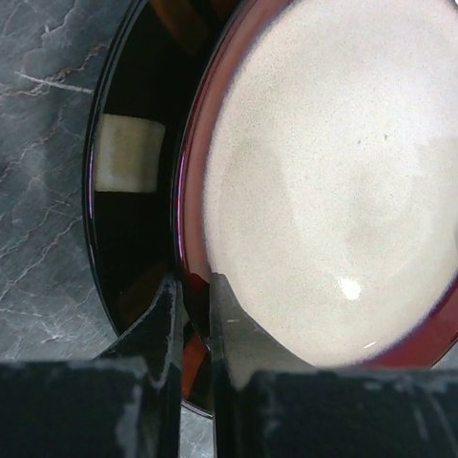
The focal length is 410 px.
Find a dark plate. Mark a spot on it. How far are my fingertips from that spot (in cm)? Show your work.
Where the fingertips would meet: at (203, 281), depth ≈ 14.9 cm
Dark plate: at (170, 29), depth ≈ 12.5 cm
Ahead = object depth - fingertip depth = 12.5 - 14.9 = -2.4 cm
Right of the fingertips ≈ -1.0 cm
Down from the fingertips ≈ -8.0 cm
Total distance = √(ahead² + right² + down²) = √((-2.4)² + (-1.0)² + (-8.0)²) = 8.4 cm
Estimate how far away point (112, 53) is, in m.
0.123
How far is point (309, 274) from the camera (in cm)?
17.8
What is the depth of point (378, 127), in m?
0.178
